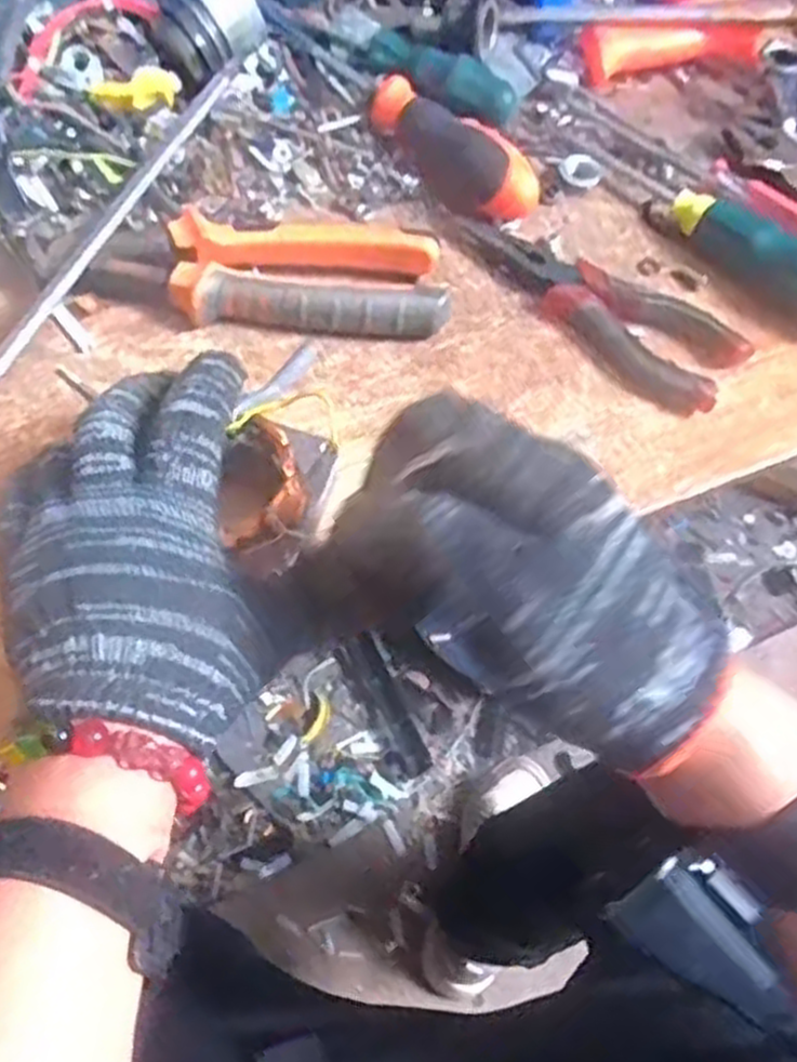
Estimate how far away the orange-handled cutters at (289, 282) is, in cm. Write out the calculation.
Opposite edges: (89, 266), (449, 301)
Real size across the line of sight ≈ 17.3 cm
Size in pixels = √((449 - 89)² + (301 - 266)²) = 362 px
Focal length ≈ 860 px
Distance from the camera = focal length · real size / size in pixels = 860 · 17.3 / 362 = 41.1 cm
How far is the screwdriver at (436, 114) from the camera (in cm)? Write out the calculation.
Opposite edges: (373, 35), (533, 212)
Real size across the line of sight ≈ 12.6 cm
Size in pixels = √((533 - 373)² + (212 - 35)²) = 239 px
Distance from the camera = focal length · real size / size in pixels = 860 · 12.6 / 239 = 45.3 cm
